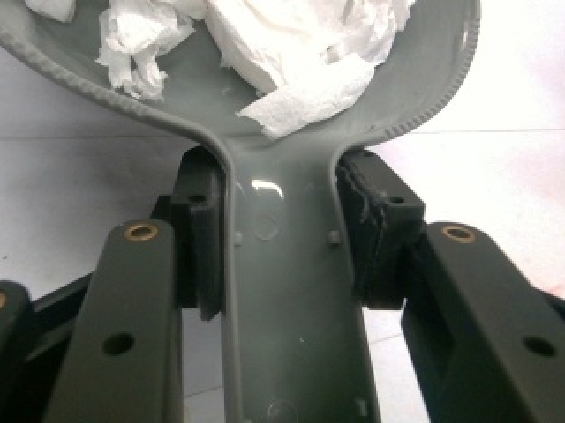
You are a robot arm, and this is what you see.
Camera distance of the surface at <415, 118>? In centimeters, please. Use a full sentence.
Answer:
The photo places the surface at <415, 118> at a depth of 11.6 centimeters.
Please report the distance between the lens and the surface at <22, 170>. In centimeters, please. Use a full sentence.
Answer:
The range from the camera to the surface at <22, 170> is 11.9 centimeters.
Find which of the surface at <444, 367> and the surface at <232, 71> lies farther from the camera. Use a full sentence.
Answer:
Between the surface at <444, 367> and the surface at <232, 71>, the object deeper in the scene is the surface at <232, 71>.
